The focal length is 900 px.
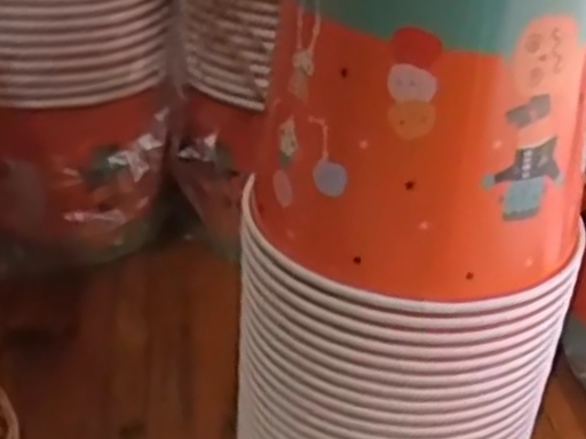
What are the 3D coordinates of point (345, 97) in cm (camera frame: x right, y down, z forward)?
(2.1, -4.7, 35.5)

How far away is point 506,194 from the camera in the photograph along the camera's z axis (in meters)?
0.358

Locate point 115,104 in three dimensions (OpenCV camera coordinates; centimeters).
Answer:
(-11.3, -7.3, 60.5)

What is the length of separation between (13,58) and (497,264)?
0.335 metres

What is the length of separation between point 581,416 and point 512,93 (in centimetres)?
29.9

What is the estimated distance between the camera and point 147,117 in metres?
0.618

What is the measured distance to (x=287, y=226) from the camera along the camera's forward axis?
39.4cm

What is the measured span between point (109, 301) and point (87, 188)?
7.9 centimetres

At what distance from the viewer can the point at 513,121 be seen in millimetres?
344

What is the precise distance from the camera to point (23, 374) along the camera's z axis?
1.886 feet

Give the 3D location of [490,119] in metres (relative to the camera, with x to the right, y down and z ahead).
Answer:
(0.076, -0.038, 0.342)

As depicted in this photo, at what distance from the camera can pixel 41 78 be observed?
1.882 ft

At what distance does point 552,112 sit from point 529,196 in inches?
1.39

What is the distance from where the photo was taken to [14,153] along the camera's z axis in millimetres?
609

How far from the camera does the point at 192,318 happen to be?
61.3 centimetres

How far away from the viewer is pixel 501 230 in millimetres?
363
